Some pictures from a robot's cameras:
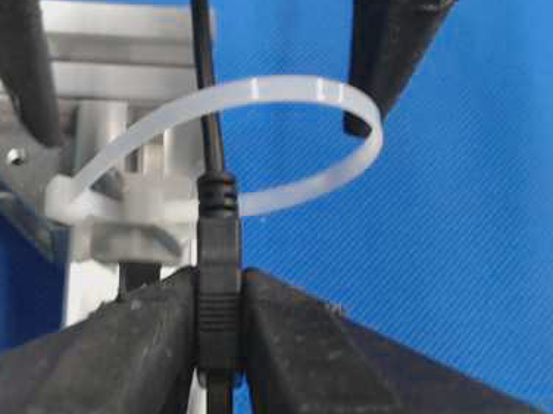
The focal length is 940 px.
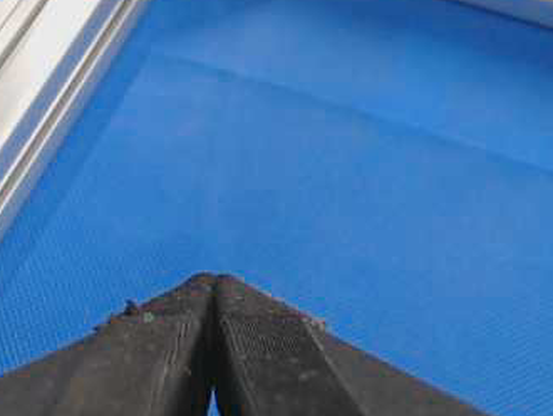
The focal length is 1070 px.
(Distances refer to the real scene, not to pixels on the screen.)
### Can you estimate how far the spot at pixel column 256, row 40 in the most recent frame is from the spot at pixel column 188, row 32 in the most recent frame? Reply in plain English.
Somewhere around 2.0 cm.

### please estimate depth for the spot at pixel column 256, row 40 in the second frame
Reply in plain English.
Somewhere near 31.7 cm.

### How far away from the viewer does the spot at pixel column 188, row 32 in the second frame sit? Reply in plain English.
About 31.7 cm from the camera.

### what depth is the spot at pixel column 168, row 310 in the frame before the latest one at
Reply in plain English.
The spot at pixel column 168, row 310 in the frame before the latest one sits about 12.1 cm away.

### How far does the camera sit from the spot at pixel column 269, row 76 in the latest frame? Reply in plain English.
About 30.9 cm from the camera.

